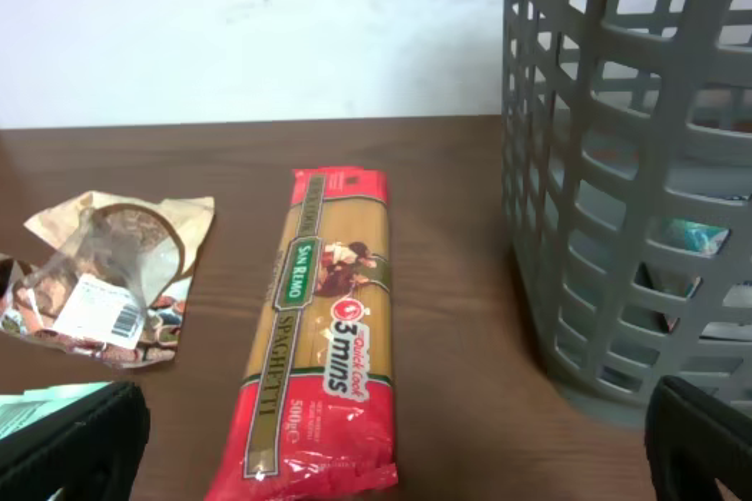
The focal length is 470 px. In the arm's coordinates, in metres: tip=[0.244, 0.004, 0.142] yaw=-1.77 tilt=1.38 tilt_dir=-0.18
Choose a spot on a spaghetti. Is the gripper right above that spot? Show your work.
Spaghetti: pixel (328, 342)
Going straight down, the gripper lands: below the picture
Error right in the picture ≈ -0.029 m
Error up in the picture ≈ 0.126 m
Picture right, in the arm's axes = (cos(yaw), sin(yaw)) = (cos(-1.77), sin(-1.77)) = (-0.198, -0.980)
Picture up, in the arm's axes = (-sin(yaw), cos(yaw)) = (0.980, -0.198)
Move = error right × picture right + error up × picture up = -0.029 × (-0.198, -0.980) + 0.126 × (0.980, -0.198) = (0.129, 0.003) m
Target = tip + move = (0.244, 0.004) + (0.129, 0.003) = (0.373, 0.007) m
Distance to move = √(0.129² + 0.003²) = 0.129 m
Lined up (within 0.02 m)? 0.129 ≥ 0.02, so no
